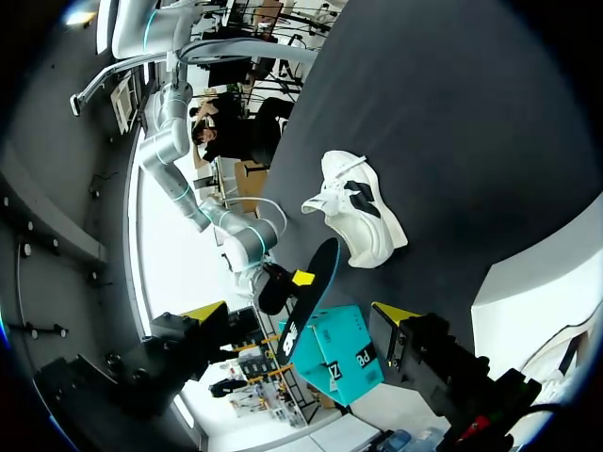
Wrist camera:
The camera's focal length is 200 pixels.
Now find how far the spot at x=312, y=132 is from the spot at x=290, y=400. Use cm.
Roughly 347.4 centimeters
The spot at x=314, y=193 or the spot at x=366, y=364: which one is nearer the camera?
The spot at x=366, y=364
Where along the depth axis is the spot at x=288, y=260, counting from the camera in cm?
Roughly 94.6 centimeters
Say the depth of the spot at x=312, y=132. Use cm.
Roughly 56.0 centimeters
